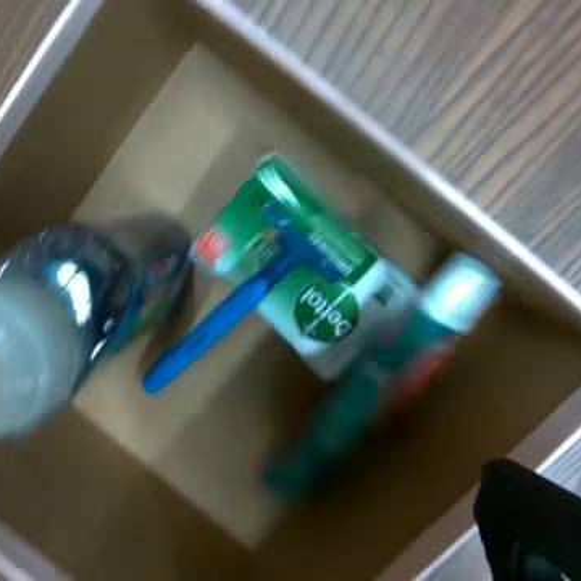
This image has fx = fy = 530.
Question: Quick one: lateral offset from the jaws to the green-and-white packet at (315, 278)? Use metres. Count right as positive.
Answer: 0.038

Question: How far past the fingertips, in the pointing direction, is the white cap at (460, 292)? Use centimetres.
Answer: 11.2

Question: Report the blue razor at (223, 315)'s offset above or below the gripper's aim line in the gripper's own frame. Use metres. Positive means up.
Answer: -0.035

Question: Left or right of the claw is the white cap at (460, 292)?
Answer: right

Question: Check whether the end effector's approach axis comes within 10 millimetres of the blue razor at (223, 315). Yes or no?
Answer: No.

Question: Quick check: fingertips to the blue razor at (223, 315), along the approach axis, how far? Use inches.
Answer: 4.9

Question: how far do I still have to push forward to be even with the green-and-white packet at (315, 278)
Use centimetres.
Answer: 12.7

